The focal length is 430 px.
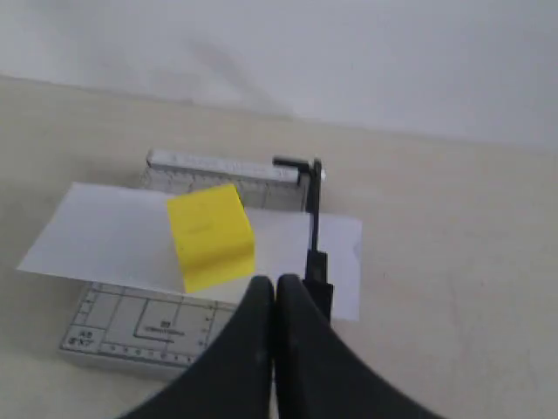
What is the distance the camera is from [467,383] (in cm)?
35.9

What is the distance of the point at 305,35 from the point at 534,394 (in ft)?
1.344

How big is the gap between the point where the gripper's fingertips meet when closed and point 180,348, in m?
0.245

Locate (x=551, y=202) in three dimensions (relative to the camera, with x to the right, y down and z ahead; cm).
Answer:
(31.3, 1.2, 49.6)

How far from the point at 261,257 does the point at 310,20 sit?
0.266 m

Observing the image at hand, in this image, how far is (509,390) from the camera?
356mm

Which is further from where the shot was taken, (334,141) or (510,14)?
(334,141)

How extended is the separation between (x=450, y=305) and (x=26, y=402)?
0.371m

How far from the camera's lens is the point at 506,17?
1.427 ft

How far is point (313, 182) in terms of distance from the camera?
0.455 m

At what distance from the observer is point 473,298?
41.1 centimetres

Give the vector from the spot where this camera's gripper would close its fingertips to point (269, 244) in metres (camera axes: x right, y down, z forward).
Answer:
(-0.007, 0.018, 0.279)

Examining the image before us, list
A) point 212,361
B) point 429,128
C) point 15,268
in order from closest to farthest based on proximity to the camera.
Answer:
point 212,361, point 15,268, point 429,128

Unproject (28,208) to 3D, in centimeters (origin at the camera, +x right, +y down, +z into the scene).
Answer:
(-27.0, 1.8, 47.0)

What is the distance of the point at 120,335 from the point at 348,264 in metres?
0.218

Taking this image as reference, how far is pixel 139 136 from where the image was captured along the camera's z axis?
0.551m

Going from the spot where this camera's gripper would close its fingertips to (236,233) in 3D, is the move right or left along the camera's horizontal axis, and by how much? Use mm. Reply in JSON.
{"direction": "left", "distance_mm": 32}

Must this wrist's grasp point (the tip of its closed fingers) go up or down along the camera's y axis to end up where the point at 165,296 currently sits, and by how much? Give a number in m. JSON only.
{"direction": "down", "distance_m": 0.057}

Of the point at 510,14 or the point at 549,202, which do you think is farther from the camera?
the point at 549,202

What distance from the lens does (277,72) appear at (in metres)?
0.532

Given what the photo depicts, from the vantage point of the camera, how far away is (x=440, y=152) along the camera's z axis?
1.798ft

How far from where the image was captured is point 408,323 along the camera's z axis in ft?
1.289

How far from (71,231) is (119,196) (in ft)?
0.179

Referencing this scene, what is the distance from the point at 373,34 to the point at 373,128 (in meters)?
0.135

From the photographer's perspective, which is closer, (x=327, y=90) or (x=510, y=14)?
(x=510, y=14)

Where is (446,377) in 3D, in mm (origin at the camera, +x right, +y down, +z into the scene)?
(141, 155, 362)

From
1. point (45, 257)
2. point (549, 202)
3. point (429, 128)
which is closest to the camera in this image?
point (45, 257)
